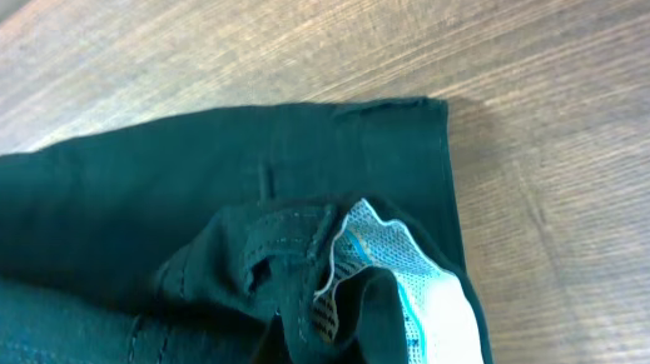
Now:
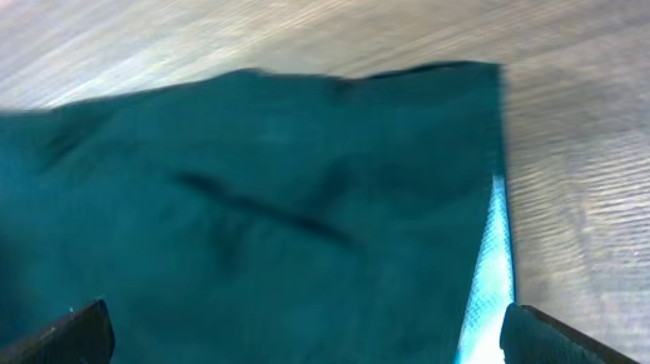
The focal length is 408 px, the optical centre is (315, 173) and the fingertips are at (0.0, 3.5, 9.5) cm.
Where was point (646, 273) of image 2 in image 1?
[604, 264]
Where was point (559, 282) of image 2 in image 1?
[528, 279]
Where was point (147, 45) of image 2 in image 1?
[126, 83]
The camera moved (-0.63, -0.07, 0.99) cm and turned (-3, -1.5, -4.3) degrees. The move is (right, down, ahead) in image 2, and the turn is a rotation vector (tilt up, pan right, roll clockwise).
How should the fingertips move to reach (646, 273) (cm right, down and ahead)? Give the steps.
In image 1: (604, 264)
Lens distortion: small
With the camera's turn undone = (604, 264) rotated by (3, 1.5, 4.3) degrees = (610, 265)
Parallax in x = 610 - 646 = -36 px
Pixels from centre = 610 - 315 = 295 px
Depth = (focal length × move right - pixels from centre × move ahead) / parallax = (408 × (-0.63) - 295 × 0.99) / (-36) = (-257.04 - 292.05) / (-36) = -549.09 / (-36) = 15.3 cm
Right of the camera ≈ 12.6 cm
Down from the camera ≈ 3.8 cm
From the fingertips = (right, down, depth) - fingertips = (12.6, 3.8, 15.3) - (0.0, 3.5, 9.5) = (12.6, 0.3, 5.8) cm
Is that point where the fingertips would close? no
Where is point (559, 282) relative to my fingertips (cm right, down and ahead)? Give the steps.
In image 1: (528, 279)
Lens distortion: small
With the camera's turn undone = (528, 279) rotated by (3, 1.5, 4.3) degrees = (531, 274)
Parallax in x = 531 - 559 = -28 px
Pixels from centre = 531 - 315 = 216 px
Depth = (focal length × move right - pixels from centre × move ahead) / parallax = (408 × (-0.63) - 216 × 0.99) / (-28) = (-257.04 - 213.84) / (-28) = -470.88 / (-28) = 16.8 cm
Right of the camera ≈ 10.2 cm
Down from the camera ≈ 4.5 cm
From the fingertips = (right, down, depth) - fingertips = (10.2, 4.5, 16.8) - (0.0, 3.5, 9.5) = (10.2, 1.0, 7.3) cm
Is that point where the fingertips would close? no
